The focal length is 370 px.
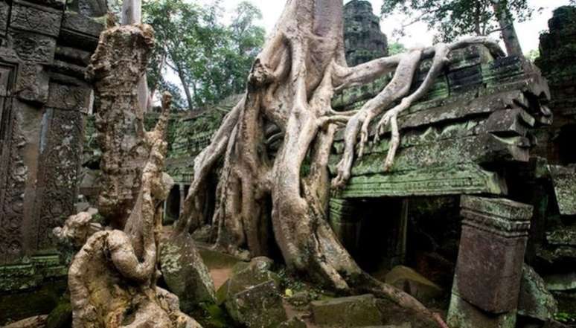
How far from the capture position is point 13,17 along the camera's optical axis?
2.86 metres

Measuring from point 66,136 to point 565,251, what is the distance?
482 cm

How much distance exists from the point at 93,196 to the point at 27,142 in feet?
17.4

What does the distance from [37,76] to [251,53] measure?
57.4 ft

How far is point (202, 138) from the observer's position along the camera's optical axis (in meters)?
9.79

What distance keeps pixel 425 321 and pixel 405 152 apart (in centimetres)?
160

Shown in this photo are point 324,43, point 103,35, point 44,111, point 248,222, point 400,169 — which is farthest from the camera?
point 324,43

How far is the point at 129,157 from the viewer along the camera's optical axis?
2510 mm

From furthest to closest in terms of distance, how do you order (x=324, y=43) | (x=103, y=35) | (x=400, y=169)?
(x=324, y=43)
(x=400, y=169)
(x=103, y=35)

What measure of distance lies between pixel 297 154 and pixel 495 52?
256 cm

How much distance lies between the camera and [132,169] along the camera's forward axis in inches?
98.9

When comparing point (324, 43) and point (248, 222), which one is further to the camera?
point (324, 43)

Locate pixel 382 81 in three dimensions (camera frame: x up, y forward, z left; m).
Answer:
(1.11, 5.01, -1.26)

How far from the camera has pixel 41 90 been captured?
2934 millimetres

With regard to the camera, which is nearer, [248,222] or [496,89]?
[496,89]

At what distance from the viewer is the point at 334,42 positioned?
6.33m

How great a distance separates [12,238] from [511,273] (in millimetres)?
3864

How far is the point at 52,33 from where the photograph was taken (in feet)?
9.79

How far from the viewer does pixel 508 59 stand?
3627 mm

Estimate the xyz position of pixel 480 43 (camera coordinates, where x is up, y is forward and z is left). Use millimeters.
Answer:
(1357, 4211, -2165)

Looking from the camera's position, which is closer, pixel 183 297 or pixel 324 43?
pixel 183 297

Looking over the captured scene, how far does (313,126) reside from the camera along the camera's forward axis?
4.98m

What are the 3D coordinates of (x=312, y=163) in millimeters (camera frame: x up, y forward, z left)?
(10, 4844, -323)
